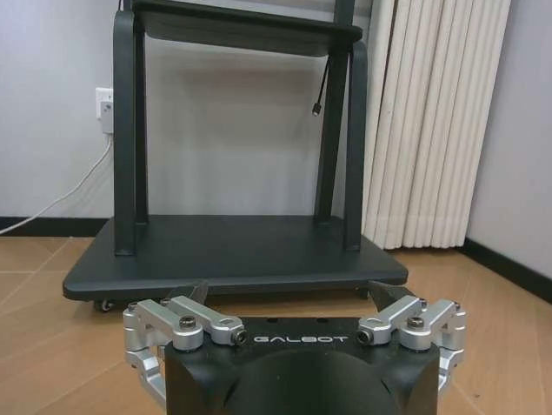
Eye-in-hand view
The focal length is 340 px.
* **measured depth of the TV stand at x=234, y=245 (centimeters):** 81.5
* **closest to lens, point x=299, y=60 or the floor at x=50, y=293:** floor at x=50, y=293
* **farther from lens, point x=514, y=225 or point x=124, y=210:** point x=514, y=225
* **the TV stand at x=234, y=245 to point x=212, y=49 straight line (centimeters):** 55.7
* **point x=212, y=49 z distance from camera (centimeters):** 94.8
* **3D dist point x=313, y=245 to the floor at x=50, y=293 (centimeters):** 59.4
* **point x=482, y=362 distance from lens (centimeters):** 60.6
